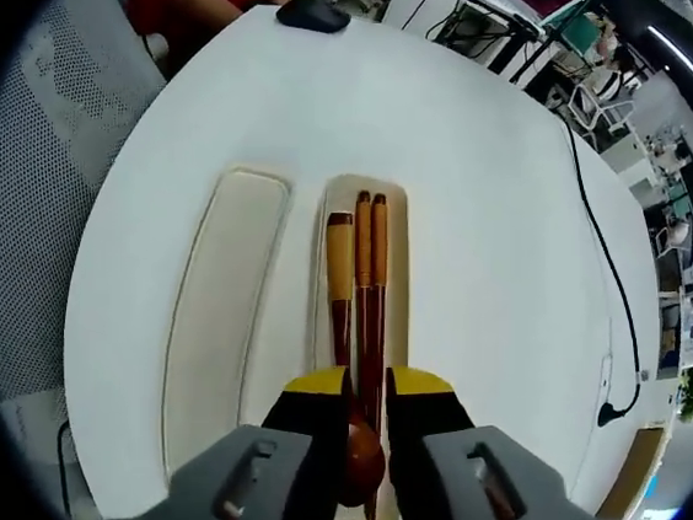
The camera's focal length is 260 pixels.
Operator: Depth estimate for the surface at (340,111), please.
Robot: 0.197 meters.
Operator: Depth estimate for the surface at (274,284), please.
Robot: 0.150 meters.
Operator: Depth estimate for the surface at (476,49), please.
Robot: 1.480 meters.
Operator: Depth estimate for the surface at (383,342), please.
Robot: 0.145 meters.
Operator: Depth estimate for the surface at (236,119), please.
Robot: 0.175 meters.
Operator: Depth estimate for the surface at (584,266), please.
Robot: 0.225 meters.
